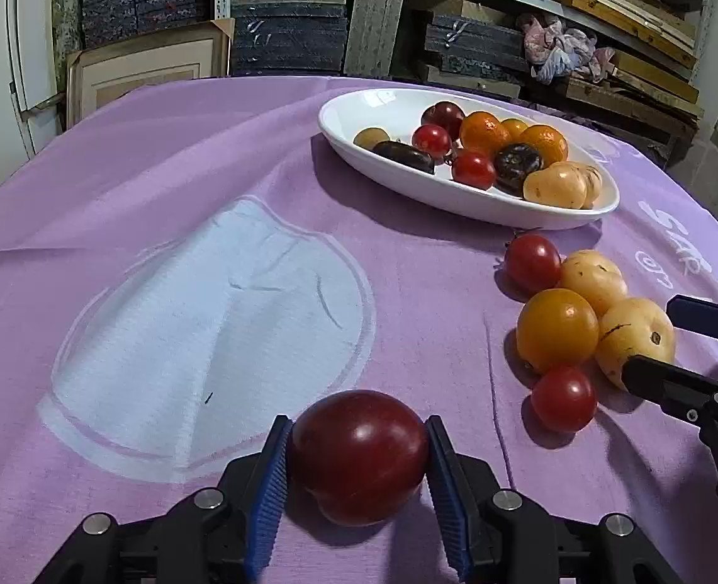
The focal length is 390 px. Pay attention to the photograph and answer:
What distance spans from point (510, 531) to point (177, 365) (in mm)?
136

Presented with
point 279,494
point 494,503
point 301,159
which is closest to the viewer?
point 494,503

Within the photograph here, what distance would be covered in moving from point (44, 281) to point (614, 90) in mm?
1626

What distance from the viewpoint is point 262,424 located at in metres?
0.134

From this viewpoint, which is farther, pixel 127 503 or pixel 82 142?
pixel 82 142

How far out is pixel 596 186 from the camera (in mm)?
247

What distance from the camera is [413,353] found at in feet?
0.546

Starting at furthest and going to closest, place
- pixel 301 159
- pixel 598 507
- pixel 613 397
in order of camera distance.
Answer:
pixel 301 159 > pixel 613 397 > pixel 598 507

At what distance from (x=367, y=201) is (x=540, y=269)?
0.123m

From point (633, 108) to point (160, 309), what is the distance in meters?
1.647

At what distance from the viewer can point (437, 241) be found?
229mm

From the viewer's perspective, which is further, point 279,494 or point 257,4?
point 257,4

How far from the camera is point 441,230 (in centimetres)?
23.8

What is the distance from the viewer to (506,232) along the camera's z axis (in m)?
0.245

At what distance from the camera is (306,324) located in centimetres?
17.2

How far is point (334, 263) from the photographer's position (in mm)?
206

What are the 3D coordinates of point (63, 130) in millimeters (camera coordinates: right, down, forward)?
(-1136, -662, 1081)

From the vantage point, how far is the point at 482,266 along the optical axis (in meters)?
0.216

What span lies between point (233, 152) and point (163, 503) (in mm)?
268

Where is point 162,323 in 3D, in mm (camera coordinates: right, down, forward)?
(-84, 12, 150)

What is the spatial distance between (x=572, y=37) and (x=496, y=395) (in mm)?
1498

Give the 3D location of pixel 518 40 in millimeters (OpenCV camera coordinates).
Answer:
(562, -917, 1094)

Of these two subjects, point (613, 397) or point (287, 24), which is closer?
point (613, 397)
